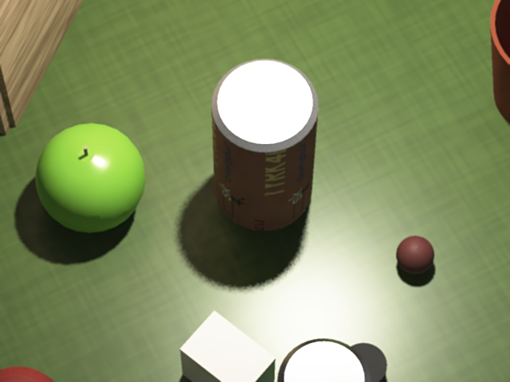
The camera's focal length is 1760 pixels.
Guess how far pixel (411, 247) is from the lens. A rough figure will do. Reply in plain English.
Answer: Pixel (411, 247) is at a depth of 1145 mm.
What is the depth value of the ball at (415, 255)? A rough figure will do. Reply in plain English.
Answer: From the lens, the ball at (415, 255) is about 1143 mm away.
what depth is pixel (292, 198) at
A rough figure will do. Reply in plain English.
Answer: The distance between the camera and pixel (292, 198) comes out to 1141 mm.
